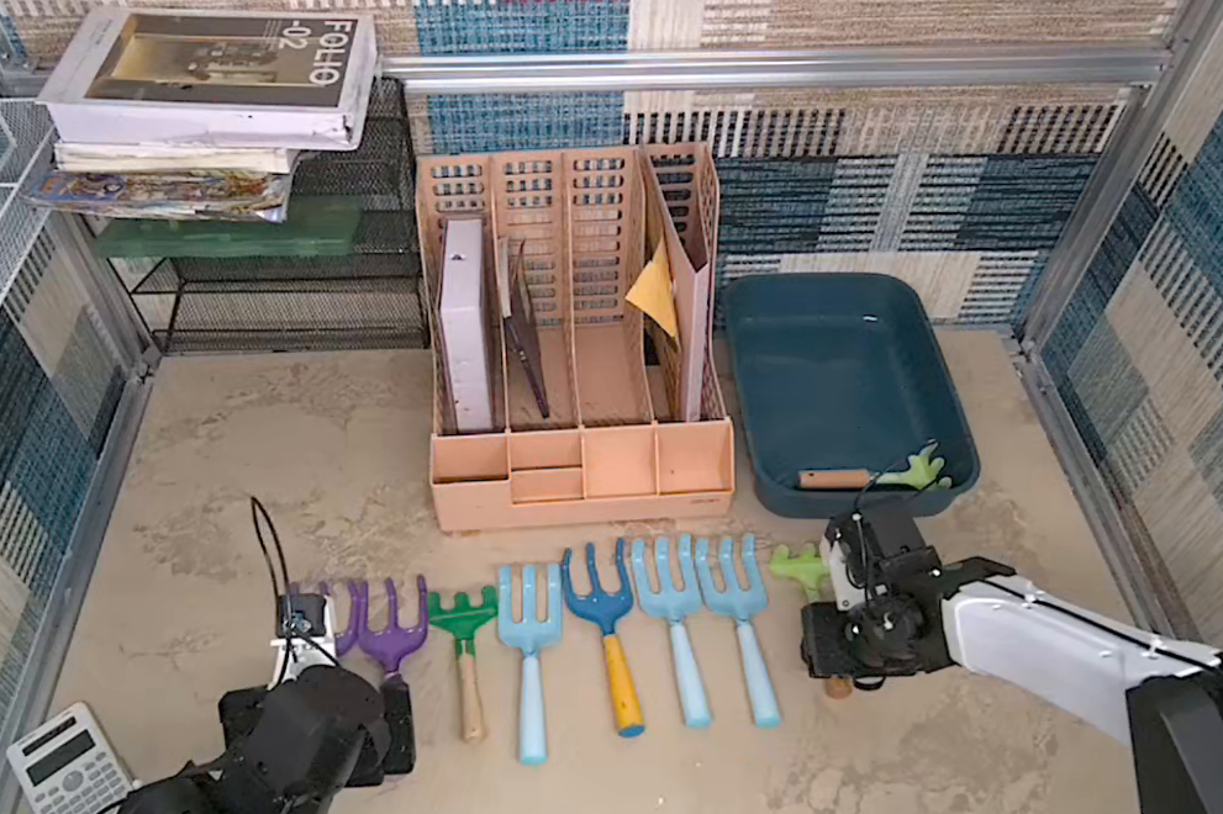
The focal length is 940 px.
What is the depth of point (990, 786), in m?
0.870
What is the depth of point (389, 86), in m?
0.951
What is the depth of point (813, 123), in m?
1.047
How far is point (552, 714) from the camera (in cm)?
91.3
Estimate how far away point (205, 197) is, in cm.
82.3
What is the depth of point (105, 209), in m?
0.824
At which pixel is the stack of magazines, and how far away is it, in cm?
(164, 181), 83.9 cm
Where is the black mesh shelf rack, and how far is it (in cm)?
(343, 255), 96.8 cm
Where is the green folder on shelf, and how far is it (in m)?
(307, 228), 1.032 m
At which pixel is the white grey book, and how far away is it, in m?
(465, 296), 0.984 m
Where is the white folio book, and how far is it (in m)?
(221, 79), 0.849 m
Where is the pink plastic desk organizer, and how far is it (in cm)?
(554, 311), 122.3 cm
